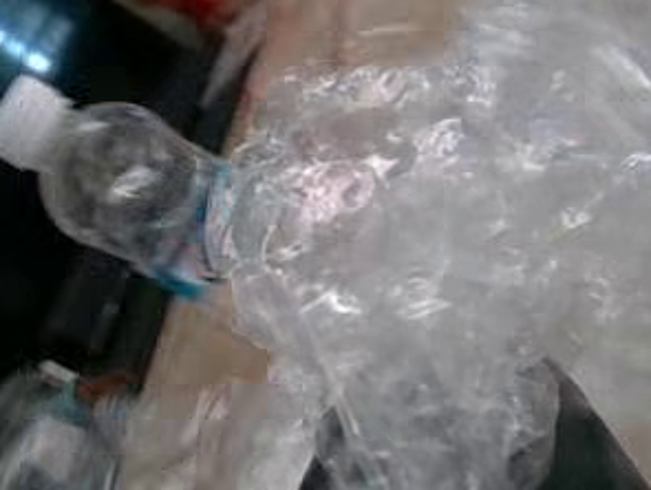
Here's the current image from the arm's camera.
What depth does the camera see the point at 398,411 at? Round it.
3 inches
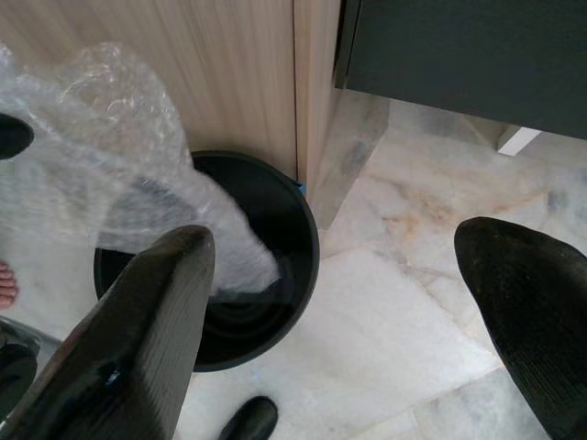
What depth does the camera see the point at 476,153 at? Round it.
31 inches
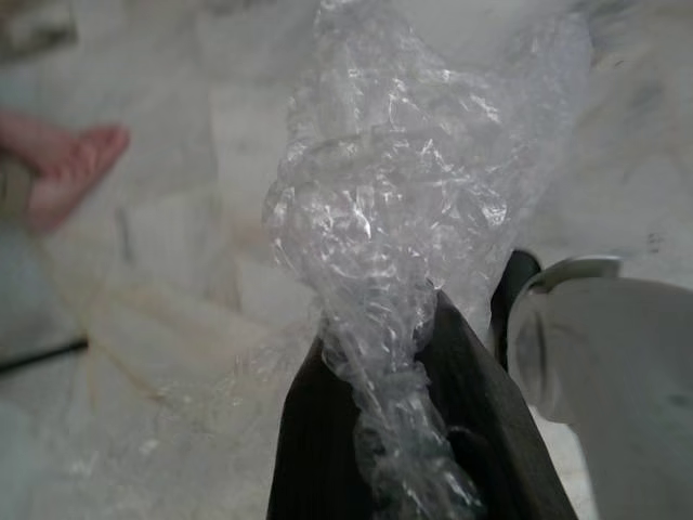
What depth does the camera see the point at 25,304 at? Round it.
36 inches
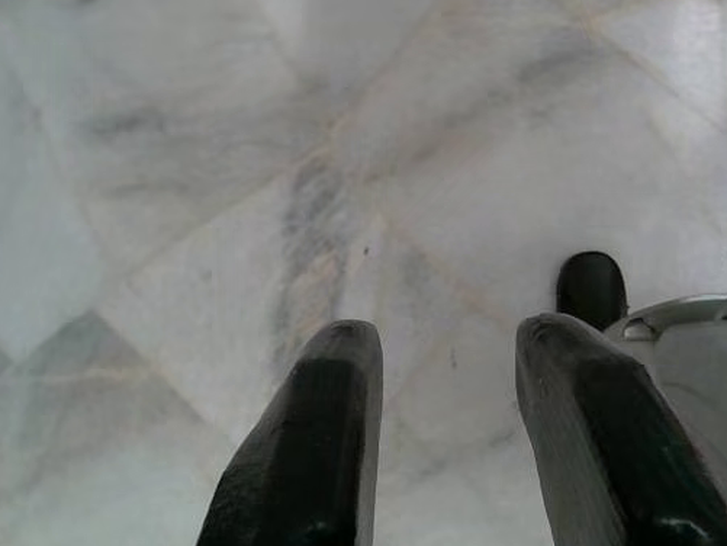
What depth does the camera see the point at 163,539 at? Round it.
29 inches
